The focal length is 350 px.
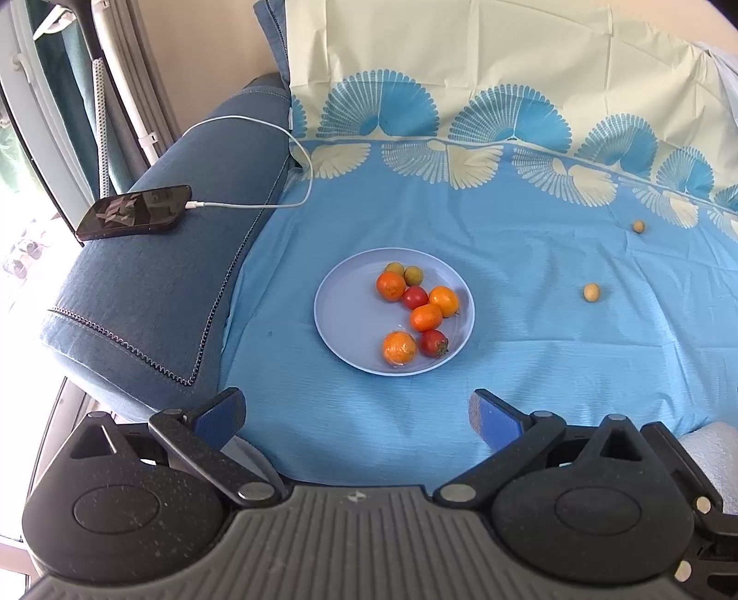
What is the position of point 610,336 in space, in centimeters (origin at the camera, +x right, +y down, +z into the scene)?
(34.9, 3.9, 38.5)

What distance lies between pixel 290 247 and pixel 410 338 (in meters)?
0.258

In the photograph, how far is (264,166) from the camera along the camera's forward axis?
548 mm

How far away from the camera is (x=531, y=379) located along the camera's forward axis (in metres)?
0.363

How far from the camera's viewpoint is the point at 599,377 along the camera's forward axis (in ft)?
1.153

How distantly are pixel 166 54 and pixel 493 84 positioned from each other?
3.018 ft

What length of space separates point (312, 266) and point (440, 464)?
324 mm

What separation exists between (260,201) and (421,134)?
15.14 inches

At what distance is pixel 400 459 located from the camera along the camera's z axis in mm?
329

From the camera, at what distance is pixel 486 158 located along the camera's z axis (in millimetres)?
633

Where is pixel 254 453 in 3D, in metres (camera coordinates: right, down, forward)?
(-0.115, 0.159, 0.339)

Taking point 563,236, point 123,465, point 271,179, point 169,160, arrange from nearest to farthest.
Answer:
1. point 123,465
2. point 169,160
3. point 563,236
4. point 271,179

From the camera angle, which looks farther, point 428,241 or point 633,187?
point 633,187

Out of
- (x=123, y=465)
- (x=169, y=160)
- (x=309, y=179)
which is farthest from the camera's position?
(x=309, y=179)

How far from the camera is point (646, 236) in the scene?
496 millimetres

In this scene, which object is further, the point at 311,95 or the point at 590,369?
the point at 311,95

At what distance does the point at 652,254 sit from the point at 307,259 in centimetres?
63.5

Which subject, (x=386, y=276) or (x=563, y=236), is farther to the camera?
(x=563, y=236)

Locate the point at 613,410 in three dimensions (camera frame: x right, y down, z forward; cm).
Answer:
(31.1, 12.5, 32.2)

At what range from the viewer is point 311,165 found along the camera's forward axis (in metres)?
0.679

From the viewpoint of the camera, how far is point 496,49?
0.514 metres

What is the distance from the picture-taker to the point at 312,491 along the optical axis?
0.191ft

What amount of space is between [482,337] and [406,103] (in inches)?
20.55
